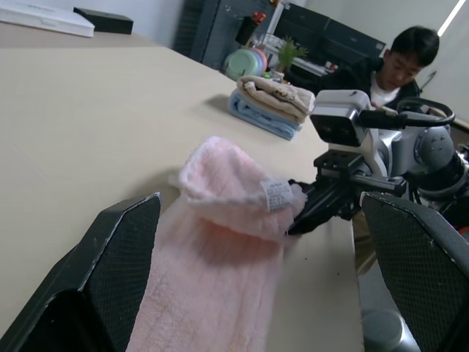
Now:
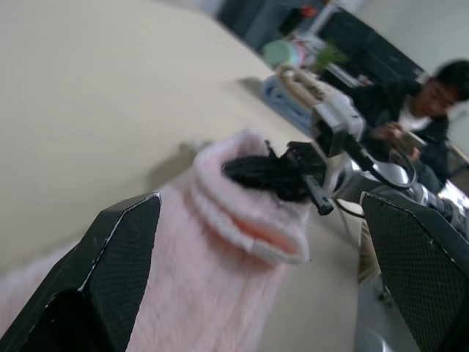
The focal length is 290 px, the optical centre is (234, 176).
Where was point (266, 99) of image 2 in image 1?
[235, 113]
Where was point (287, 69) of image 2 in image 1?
[248, 80]
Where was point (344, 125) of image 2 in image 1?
moved
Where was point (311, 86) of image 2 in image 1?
[274, 91]
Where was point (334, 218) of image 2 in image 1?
hidden
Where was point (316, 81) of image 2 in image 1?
[277, 84]
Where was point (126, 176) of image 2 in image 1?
hidden
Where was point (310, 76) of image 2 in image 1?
[272, 80]
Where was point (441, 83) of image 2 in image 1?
[400, 53]
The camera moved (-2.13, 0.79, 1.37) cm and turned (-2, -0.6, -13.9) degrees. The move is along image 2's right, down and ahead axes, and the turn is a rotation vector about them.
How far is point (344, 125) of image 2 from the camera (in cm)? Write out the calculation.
Same point in image 1: it moved, so can't triangulate
Estimated depth ≈ 24.0 cm
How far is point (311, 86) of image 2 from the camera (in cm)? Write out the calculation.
Same point in image 1: (274, 91)
Lens distortion: small
Without the rotation = (274, 91) rotated by (2, 0.6, 13.9) degrees = (298, 92)
Parallax in x = 298 - 311 = -13 px
Pixels from centre = 298 - 234 = 64 px
Depth = (focal length * move right - pixels from centre * move ahead) / parallax = (290 * (-2.13) - 64 * 1.37) / (-13) = (-617.7 - 87.68) / (-13) = -705.38 / (-13) = 54.3 cm
